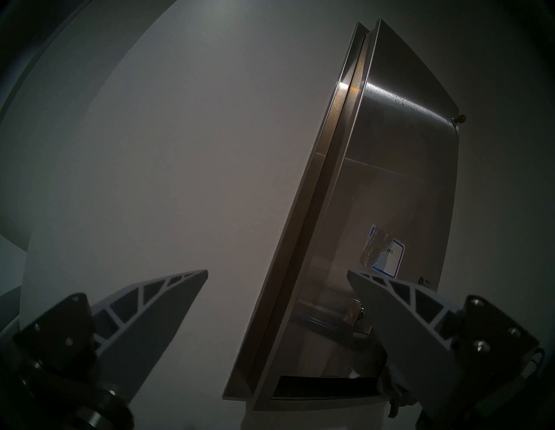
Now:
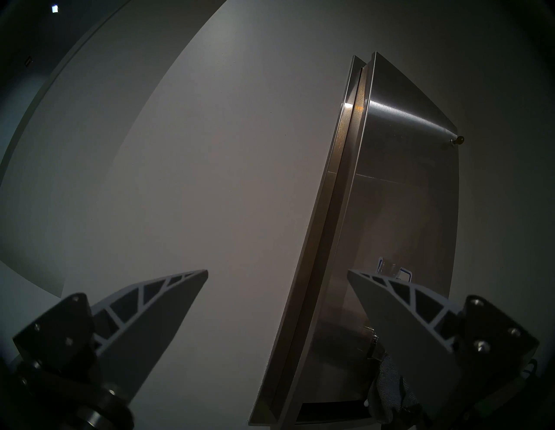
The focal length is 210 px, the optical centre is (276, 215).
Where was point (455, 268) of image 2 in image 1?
[447, 251]
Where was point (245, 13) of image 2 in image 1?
out of view
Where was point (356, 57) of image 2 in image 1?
[359, 24]
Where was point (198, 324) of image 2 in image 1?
hidden
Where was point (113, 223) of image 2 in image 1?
[86, 166]
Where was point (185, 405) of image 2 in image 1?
[153, 372]
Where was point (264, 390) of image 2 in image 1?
[241, 359]
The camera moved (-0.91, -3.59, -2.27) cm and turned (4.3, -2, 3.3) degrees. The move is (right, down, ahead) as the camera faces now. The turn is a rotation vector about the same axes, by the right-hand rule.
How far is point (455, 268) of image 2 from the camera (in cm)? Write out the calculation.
In image 1: (447, 251)
Lens distortion: too large to triangulate
Depth by eye ≈ 48.1 cm
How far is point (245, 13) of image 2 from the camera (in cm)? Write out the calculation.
In image 1: out of view, so can't triangulate
Depth by eye ≈ 33.4 cm
